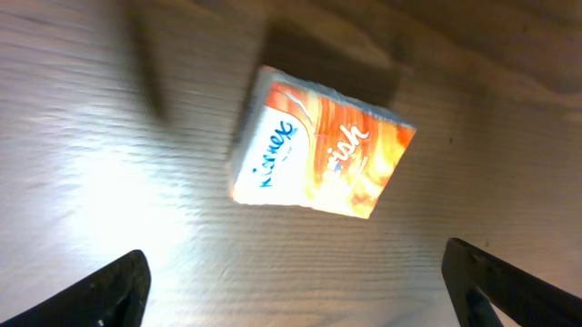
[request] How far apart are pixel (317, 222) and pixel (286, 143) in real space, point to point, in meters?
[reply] 0.077
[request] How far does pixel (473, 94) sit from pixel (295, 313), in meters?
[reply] 0.184
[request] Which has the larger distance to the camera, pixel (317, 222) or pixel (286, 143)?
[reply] pixel (317, 222)
